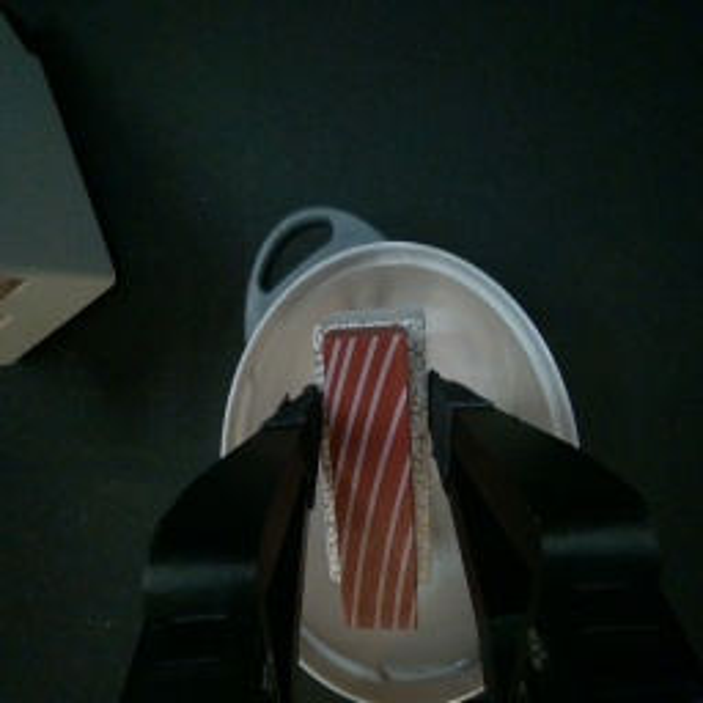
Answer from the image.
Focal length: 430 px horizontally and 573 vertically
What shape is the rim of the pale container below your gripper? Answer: Round
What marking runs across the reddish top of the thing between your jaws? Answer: Pale diagonal stripes
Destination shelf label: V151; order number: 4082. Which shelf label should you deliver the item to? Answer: V151
Taking depth into account, what's the distance between the salmon sushi near (374, 468) and the surface at (116, 111)? No need to be exact. Answer: That's roughly 21 cm.
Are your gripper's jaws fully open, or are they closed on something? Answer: They are closed on an object.
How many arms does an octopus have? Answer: Eight
